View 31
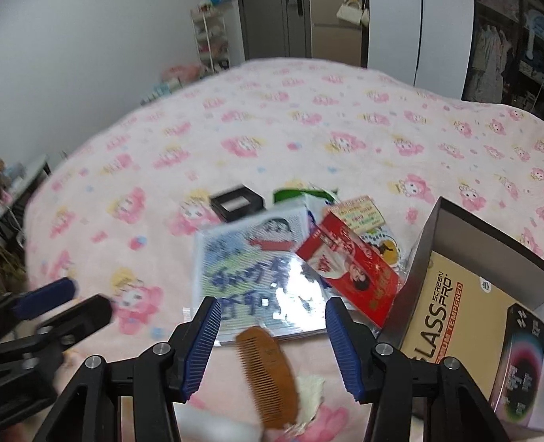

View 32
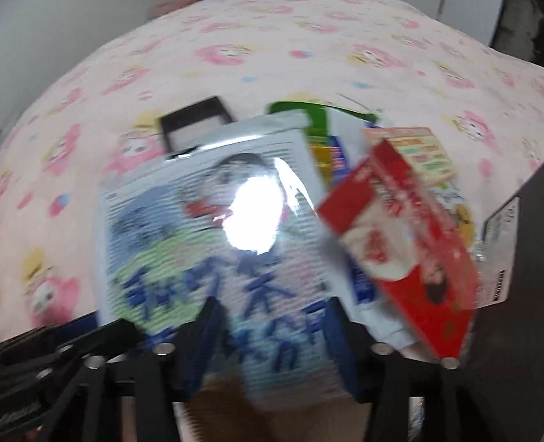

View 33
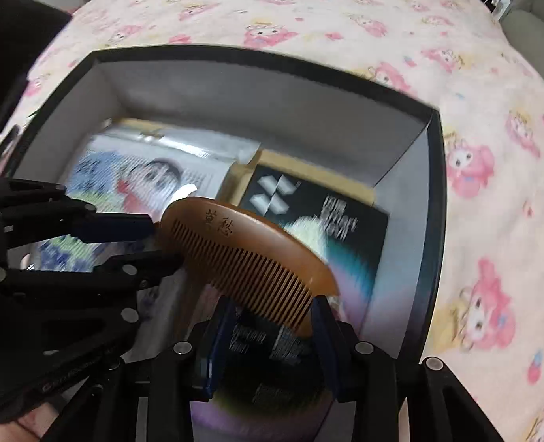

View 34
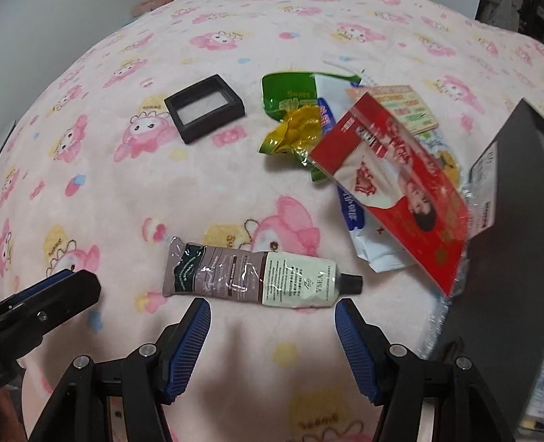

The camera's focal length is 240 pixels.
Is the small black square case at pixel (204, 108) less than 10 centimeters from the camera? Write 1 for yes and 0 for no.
0

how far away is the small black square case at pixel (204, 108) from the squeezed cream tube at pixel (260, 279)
Roughly 18.4 centimeters.

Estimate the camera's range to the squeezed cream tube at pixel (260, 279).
Roughly 16.1 centimeters.

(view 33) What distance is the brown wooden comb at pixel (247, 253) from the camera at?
Roughly 12.7 centimeters.

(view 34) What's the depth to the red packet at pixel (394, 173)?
Roughly 14.4 centimeters.

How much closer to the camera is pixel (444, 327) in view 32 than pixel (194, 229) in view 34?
7.1 centimeters.

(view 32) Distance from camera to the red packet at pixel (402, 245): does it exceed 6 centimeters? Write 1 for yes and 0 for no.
1

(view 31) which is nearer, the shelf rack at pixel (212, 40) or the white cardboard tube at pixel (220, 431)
The white cardboard tube.

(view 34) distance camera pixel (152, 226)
Roughly 18.8 centimeters.

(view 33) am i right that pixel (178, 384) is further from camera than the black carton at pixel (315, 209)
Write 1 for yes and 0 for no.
0

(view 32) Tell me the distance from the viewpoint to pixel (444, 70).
Roughly 30.1 centimeters.

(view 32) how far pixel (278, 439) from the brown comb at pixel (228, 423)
Roughly 3.5 centimeters.

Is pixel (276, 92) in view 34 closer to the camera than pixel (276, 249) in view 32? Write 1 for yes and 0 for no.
0

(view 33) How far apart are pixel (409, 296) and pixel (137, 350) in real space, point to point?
Roughly 16.8 centimeters.

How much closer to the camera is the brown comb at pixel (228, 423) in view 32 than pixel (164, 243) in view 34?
8.5 centimeters.

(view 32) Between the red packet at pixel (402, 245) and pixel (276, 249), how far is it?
Roughly 7.1 centimeters.

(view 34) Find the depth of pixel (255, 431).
Roughly 11.6 centimeters.

